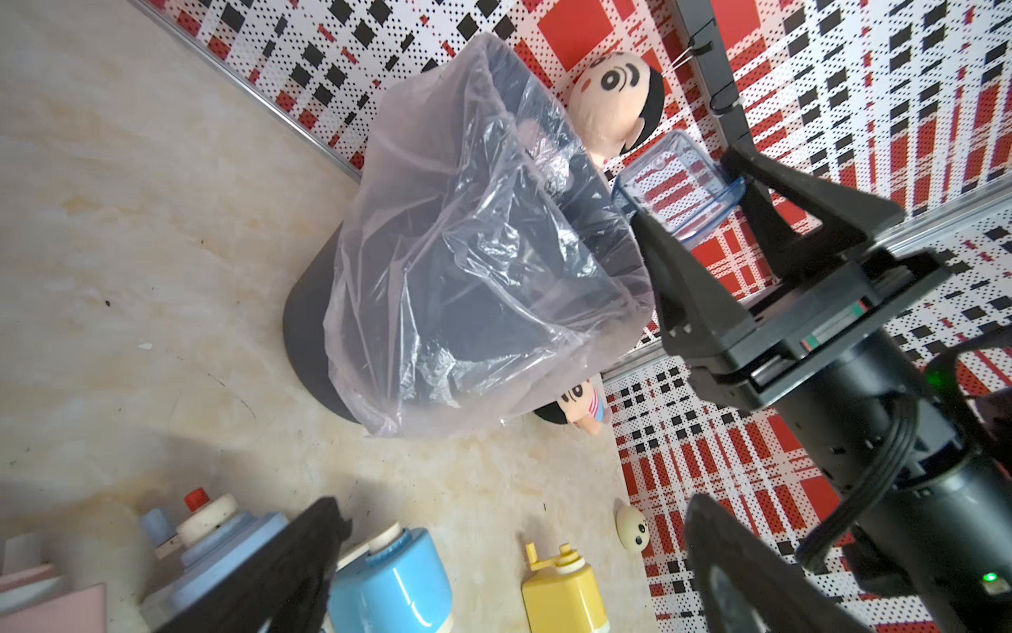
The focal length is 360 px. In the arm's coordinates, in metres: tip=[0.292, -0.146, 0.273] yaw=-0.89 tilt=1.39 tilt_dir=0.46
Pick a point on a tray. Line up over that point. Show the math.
Tray: at (675, 186)
Spot straight below the gripper: (173, 627)
Gap right in the picture ~ 0.051 m
Gap up in the picture ~ 0.158 m
Picture right, in the arm's axes = (cos(yaw), sin(yaw)) = (cos(-0.89), sin(-0.89)) = (0.629, -0.777)
Picture up, in the arm's axes = (-sin(yaw), cos(yaw)) = (0.777, 0.629)
Move = gap right * picture right + gap up * picture up = 0.051 * (0.629, -0.777) + 0.158 * (0.777, 0.629) = (0.155, 0.060) m
New position = tip + move = (0.292, -0.146) + (0.155, 0.060) = (0.447, -0.086) m
Distance to move = sqrt(0.155**2 + 0.060**2) = 0.166 m
Lined up before moving (within 0.02 m)? 0.166 >= 0.02, so no
